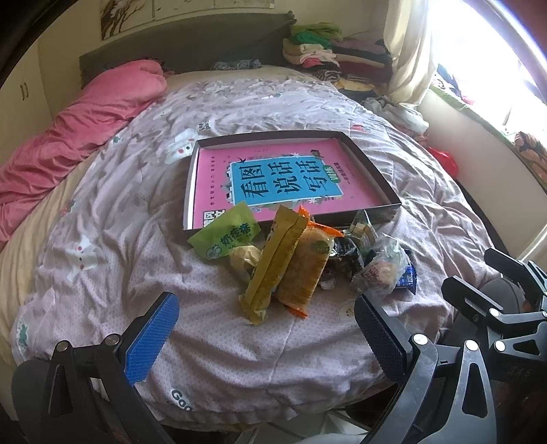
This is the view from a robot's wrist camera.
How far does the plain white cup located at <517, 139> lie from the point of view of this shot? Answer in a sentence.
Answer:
No plain white cup in view, so I can't say.
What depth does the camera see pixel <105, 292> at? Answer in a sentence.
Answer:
Pixel <105, 292> appears at a camera distance of 0.198m.
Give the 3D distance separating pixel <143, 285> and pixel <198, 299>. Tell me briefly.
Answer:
Straight-line distance, pixel <143, 285> to pixel <198, 299>: 0.063m.
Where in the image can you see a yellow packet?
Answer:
<270, 269>
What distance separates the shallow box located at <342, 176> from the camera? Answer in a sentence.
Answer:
As far as I can tell, the shallow box located at <342, 176> is 0.343m from the camera.
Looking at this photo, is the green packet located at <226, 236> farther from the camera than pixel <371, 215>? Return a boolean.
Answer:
false
